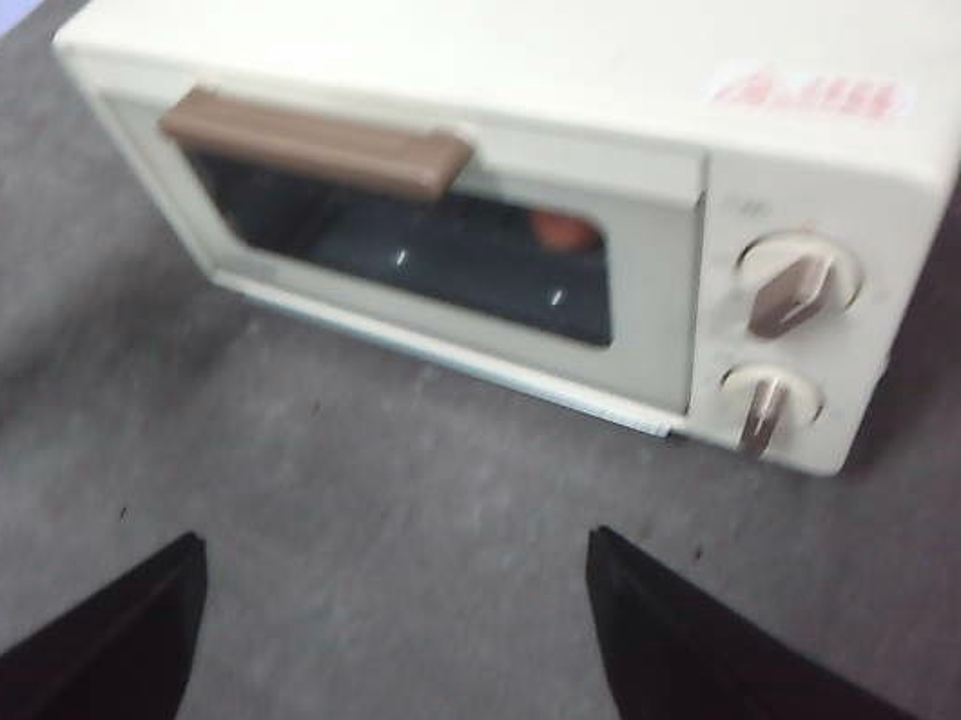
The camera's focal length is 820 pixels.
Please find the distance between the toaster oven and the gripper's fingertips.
The fingertips are 189 mm from the toaster oven.

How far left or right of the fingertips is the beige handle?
Roughly 18 mm to the left for the beige handle.

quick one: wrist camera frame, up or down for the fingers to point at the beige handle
Up, in the image.

